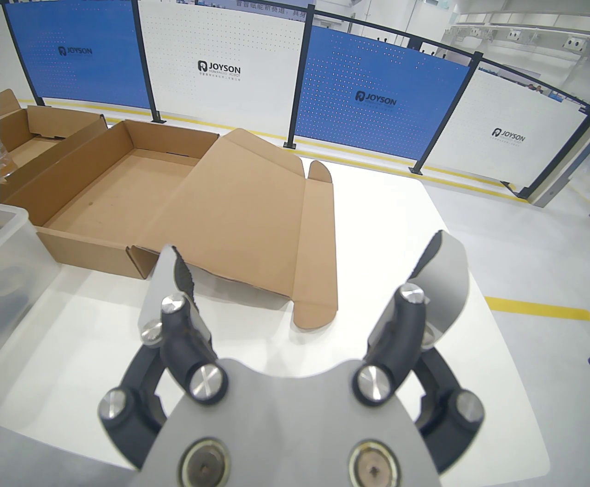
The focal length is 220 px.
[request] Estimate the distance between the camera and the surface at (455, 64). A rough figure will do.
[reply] about 1782 mm
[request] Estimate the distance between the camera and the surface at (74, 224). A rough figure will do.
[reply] about 327 mm
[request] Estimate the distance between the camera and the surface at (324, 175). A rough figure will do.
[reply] about 513 mm
